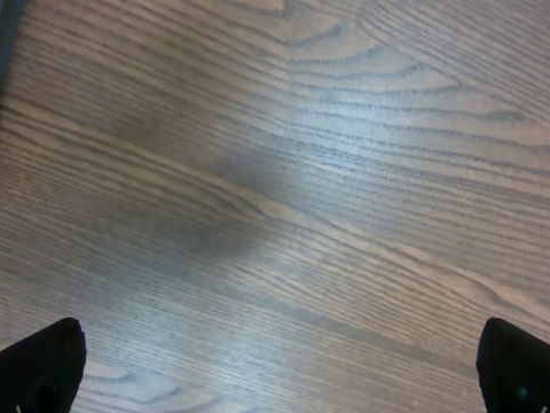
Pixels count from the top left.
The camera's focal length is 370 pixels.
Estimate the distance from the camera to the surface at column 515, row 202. Roughly 0.279 metres from the viewpoint.
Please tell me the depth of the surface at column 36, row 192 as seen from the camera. The depth is 0.247 metres.
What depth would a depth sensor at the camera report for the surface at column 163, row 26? About 0.235 metres from the camera.
